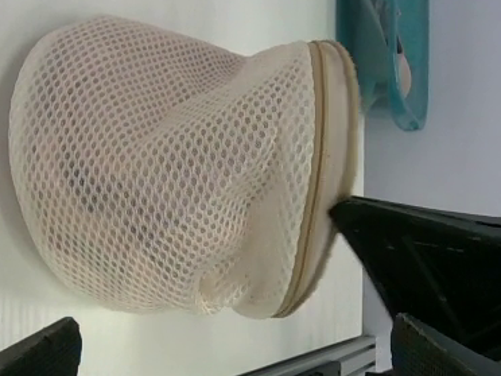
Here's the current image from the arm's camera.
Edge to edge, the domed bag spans 6 inches.
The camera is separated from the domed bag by 9 inches.
